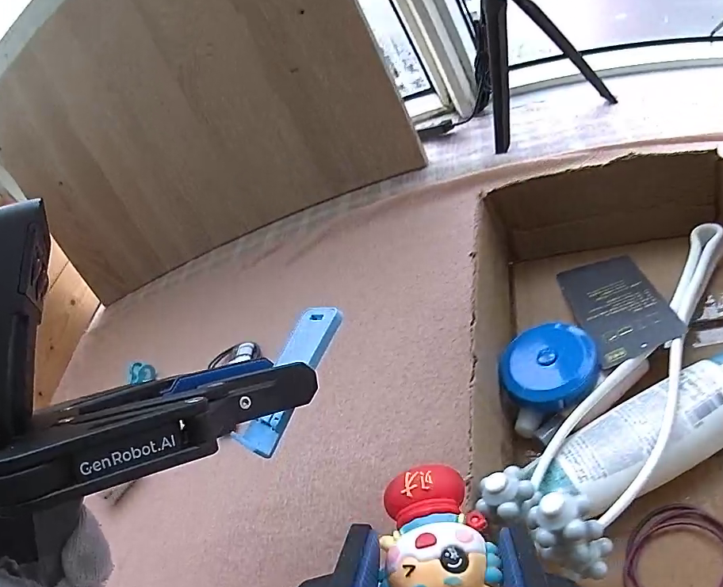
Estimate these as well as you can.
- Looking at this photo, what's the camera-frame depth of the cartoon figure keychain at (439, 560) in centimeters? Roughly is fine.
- 10 cm
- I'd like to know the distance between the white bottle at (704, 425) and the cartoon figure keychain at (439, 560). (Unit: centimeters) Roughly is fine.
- 15 cm
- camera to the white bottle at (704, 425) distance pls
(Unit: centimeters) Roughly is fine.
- 17 cm
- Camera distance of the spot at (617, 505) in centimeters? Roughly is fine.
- 15 cm
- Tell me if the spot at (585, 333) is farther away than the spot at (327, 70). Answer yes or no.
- no
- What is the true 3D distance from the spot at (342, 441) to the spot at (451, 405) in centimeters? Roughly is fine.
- 8 cm
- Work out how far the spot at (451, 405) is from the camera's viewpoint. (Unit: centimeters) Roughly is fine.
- 28 cm
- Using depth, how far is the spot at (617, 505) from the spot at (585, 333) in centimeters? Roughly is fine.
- 10 cm
